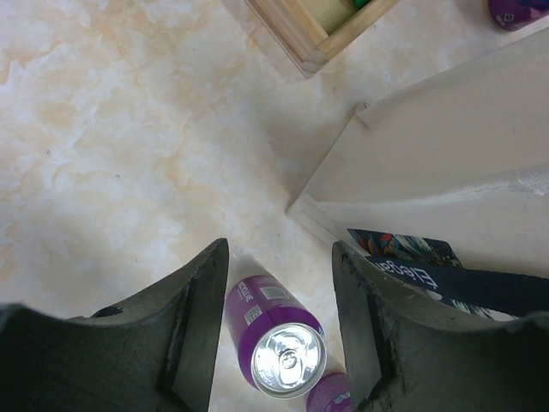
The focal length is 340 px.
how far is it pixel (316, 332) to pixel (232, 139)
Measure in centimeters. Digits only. 19.4
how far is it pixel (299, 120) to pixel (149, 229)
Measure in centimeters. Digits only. 18.2
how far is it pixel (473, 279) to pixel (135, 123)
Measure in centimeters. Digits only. 29.3
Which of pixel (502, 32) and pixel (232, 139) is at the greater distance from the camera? pixel (502, 32)
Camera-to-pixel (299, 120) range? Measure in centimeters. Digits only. 34.5
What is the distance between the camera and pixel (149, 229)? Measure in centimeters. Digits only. 30.9
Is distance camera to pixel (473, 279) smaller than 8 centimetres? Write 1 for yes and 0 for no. 0
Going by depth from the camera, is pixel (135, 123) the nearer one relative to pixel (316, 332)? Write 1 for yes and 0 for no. 0
